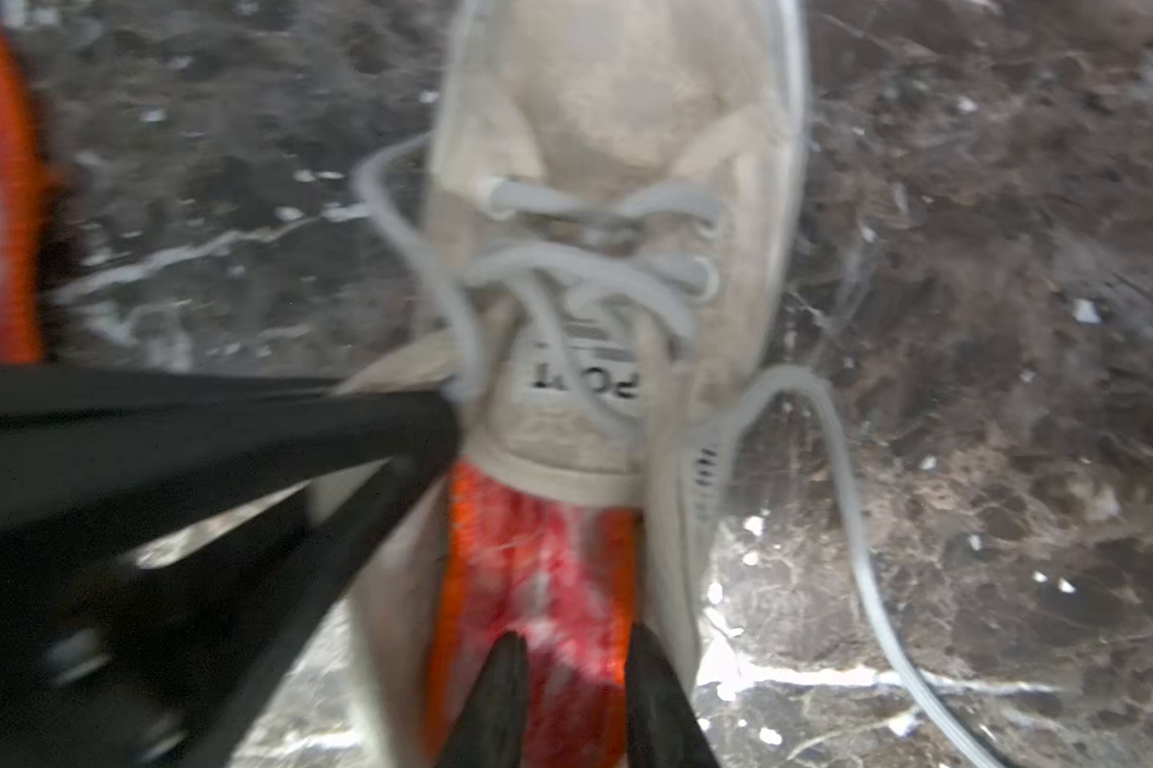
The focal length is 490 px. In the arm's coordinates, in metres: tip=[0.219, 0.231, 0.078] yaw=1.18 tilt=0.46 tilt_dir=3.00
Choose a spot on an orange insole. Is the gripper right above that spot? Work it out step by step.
Orange insole: at (538, 567)
Where the gripper would land: (585, 592)
Gap right in the image ≈ -0.011 m
Gap up in the image ≈ 0.005 m
Image right, in the arm's axes = (cos(yaw), sin(yaw)) = (cos(1.18), sin(1.18)) = (0.381, 0.925)
Image up, in the arm's axes = (-sin(yaw), cos(yaw)) = (-0.925, 0.381)
Move = gap right * image right + gap up * image up = -0.011 * (0.381, 0.925) + 0.005 * (-0.925, 0.381) = (-0.009, -0.008) m
New position = tip + move = (0.219, 0.231) + (-0.009, -0.008) = (0.210, 0.223) m
Length of the move = sqrt((-0.009)^2 + (-0.008)^2) = 0.012 m
Lined up (within 0.02 m)? 0.012 < 0.02, so yes
